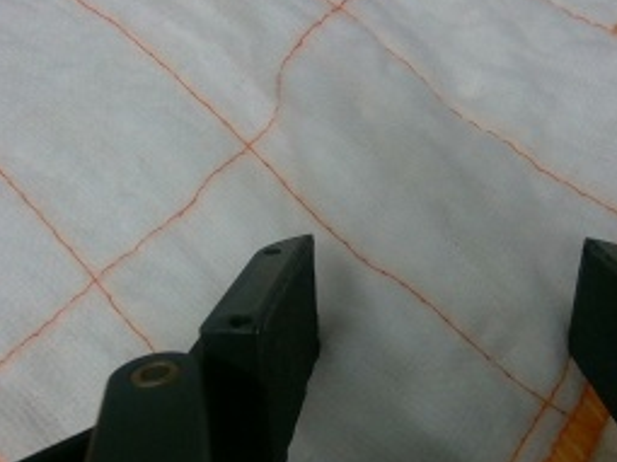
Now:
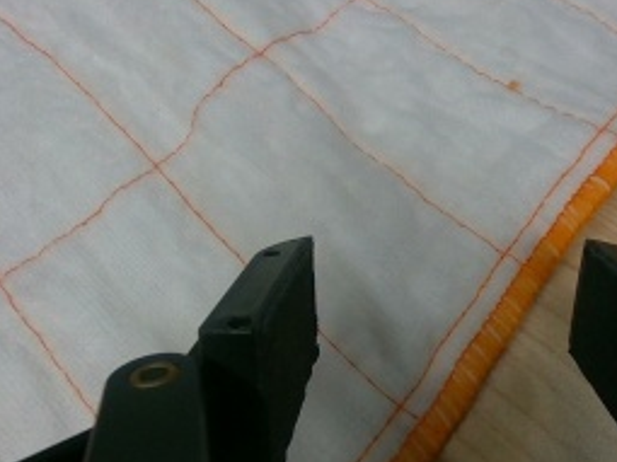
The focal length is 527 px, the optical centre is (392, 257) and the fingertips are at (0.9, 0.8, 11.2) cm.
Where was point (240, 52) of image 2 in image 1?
[317, 6]
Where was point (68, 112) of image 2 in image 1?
[147, 88]
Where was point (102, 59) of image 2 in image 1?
[173, 24]
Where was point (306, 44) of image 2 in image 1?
out of view
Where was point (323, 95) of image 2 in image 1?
[412, 54]
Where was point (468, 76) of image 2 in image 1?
[564, 22]
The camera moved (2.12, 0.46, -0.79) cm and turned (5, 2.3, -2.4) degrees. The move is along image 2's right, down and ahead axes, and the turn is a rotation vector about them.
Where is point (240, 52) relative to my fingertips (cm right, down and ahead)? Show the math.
In image 1: (317, 6)
Lens distortion: small
Without the rotation = (317, 6) rotated by (-5, -2.3, 2.4) degrees = (308, 56)
Shift in x = 308 - 240 = 68 px
Pixels from centre = 308 - 392 = -84 px
Depth = (focal length * move right - pixels from centre * move ahead) / shift = (527 * 2.12 - (-84) * (-0.79)) / 68 = (1117.24 - 66.36) / 68 = 1050.88 / 68 = 15.5 cm
Right of the camera = (x - centre x) * depth / focal length = (240 - 392) * 15.5 / 527 = -4.5 cm
Down from the camera = (y - centre y) * depth / focal length = (52 - 257) * 15.5 / 527 = -6.0 cm
From the fingertips = (right, down, depth) - fingertips = (-4.5, -6.0, 15.5) - (0.9, 0.8, 11.2) = (-5.4, -6.8, 4.3) cm
If I closed now, would that point be between the fingertips? no
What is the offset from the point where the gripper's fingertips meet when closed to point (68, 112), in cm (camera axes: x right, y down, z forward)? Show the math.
In image 1: (147, 88)
Lens distortion: small
Without the rotation = (147, 88) rotated by (-5, -2.3, 2.4) degrees = (134, 124)
Shift in x = 134 - 68 = 66 px
Pixels from centre = 134 - 392 = -258 px
Depth = (focal length * move right - pixels from centre * move ahead) / shift = (527 * 2.12 - (-258) * (-0.79)) / 66 = (1117.24 - 203.82) / 66 = 913.42 / 66 = 13.8 cm
Right of the camera = (x - centre x) * depth / focal length = (68 - 392) * 13.8 / 527 = -8.5 cm
Down from the camera = (y - centre y) * depth / focal length = (112 - 257) * 13.8 / 527 = -3.8 cm
From the fingertips = (right, down, depth) - fingertips = (-8.5, -3.8, 13.8) - (0.9, 0.8, 11.2) = (-9.4, -4.6, 2.6) cm
If I closed now, would that point be between the fingertips? no
